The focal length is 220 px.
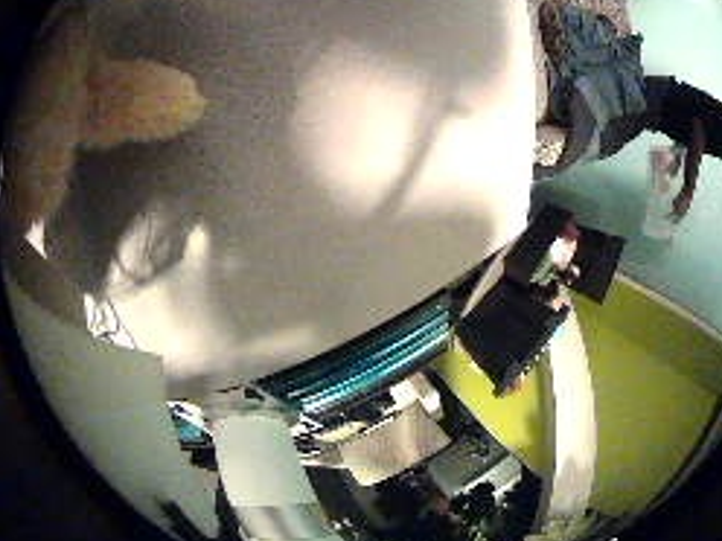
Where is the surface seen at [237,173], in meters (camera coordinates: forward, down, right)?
(0.076, -0.035, -0.051)

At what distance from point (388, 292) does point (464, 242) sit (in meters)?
0.069

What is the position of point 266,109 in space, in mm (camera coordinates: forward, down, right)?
(65, -58, -39)

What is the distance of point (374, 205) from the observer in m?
0.107

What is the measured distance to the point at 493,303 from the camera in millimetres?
794

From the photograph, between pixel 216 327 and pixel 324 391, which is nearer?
pixel 216 327

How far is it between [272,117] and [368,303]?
0.118m

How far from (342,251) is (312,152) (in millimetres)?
52

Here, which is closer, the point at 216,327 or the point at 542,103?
the point at 216,327

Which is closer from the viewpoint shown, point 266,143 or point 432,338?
point 266,143

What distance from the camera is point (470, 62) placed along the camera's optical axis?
0.246 feet

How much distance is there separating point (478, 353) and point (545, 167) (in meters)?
0.710

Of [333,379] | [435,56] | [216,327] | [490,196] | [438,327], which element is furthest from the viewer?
[438,327]

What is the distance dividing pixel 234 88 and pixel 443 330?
0.339 metres

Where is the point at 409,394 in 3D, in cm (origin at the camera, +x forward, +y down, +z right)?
(101.5, 61.1, 20.9)

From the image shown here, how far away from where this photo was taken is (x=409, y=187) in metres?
0.109

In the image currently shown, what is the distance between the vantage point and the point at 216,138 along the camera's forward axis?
0.213 feet

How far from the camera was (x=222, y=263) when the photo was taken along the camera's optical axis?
0.313 ft

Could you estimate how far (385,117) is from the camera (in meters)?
0.082

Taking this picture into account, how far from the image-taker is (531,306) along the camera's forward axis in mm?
672

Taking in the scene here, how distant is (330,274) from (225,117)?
0.294 feet

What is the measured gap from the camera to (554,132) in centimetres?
44.5

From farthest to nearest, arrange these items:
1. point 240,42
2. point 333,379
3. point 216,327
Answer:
point 333,379
point 216,327
point 240,42
